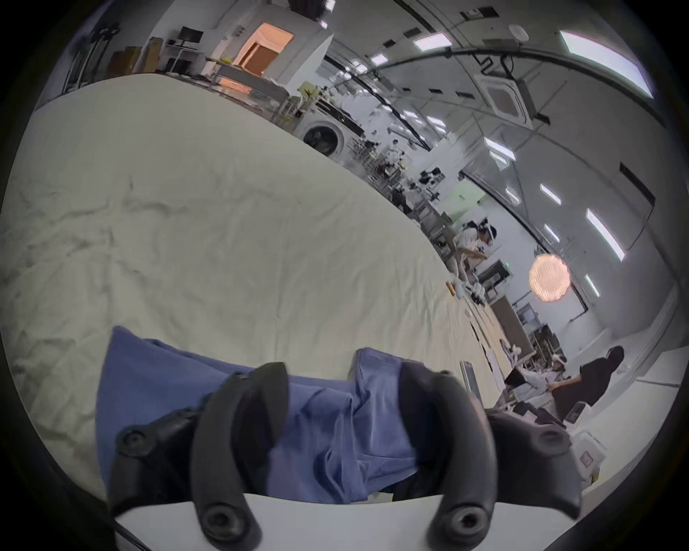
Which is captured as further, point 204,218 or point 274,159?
point 274,159

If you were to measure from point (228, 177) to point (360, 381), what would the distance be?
38.3 centimetres

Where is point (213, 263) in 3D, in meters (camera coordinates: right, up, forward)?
(-0.146, 0.014, 0.195)

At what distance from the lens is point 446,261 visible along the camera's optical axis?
221.5cm

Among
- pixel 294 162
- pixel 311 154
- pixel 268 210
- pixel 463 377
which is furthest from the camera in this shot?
pixel 311 154

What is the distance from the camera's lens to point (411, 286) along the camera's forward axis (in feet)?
1.773

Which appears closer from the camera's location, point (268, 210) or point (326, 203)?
point (268, 210)

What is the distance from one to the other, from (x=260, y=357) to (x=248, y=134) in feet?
2.022

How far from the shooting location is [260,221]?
0.949 feet

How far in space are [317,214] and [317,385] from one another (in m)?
0.339

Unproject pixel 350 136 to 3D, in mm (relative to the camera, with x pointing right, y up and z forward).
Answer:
(58, 1413, 1751)

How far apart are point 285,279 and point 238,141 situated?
16.54 inches

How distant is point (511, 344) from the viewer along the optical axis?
2404 millimetres

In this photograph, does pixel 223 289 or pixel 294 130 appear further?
pixel 294 130

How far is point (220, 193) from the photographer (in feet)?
0.853

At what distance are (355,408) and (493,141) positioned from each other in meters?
6.762

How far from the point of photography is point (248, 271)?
0.225 m

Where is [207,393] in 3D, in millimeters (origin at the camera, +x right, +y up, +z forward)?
(-108, -92, 118)

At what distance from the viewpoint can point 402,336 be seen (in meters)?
0.360

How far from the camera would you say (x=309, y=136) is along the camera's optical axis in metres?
1.727

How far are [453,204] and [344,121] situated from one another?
471.0cm

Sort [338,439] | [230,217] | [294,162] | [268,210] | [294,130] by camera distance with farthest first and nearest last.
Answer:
[294,130] → [294,162] → [268,210] → [230,217] → [338,439]

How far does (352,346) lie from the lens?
0.265 meters
